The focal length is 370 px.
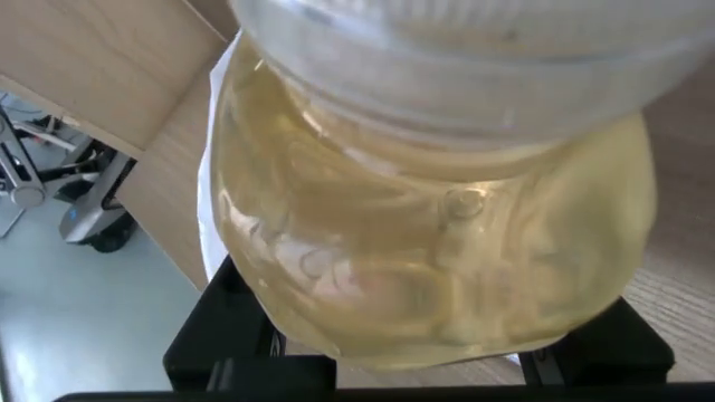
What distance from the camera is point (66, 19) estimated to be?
19.95 inches

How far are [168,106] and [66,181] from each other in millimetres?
1424

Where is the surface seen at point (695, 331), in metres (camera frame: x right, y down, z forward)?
(0.223, 0.087, 0.237)

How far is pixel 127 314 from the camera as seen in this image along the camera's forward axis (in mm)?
1581

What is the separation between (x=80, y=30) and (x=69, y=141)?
216.1 cm

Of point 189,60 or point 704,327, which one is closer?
point 704,327

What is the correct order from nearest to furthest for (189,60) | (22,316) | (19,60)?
(19,60) < (189,60) < (22,316)

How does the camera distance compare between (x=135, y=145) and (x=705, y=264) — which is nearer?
(x=705, y=264)

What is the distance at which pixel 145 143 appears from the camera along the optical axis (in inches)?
25.86

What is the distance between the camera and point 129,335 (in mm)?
1527

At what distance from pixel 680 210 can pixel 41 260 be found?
8.896 feet

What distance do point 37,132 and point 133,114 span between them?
2.244 metres

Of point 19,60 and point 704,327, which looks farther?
point 19,60

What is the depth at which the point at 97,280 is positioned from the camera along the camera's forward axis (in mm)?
1765

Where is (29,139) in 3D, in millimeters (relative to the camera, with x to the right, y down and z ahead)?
(-1983, -358, 2215)

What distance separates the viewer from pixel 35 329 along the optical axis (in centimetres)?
180.6

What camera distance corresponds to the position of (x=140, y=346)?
4.837 feet

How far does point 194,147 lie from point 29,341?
6.511 ft

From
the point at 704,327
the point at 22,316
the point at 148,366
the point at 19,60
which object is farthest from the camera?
the point at 22,316

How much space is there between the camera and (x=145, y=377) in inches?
54.95

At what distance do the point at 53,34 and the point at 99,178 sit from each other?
1.416 metres

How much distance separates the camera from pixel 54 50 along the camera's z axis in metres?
0.514

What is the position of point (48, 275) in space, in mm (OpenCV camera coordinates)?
(-1660, 421, 1965)
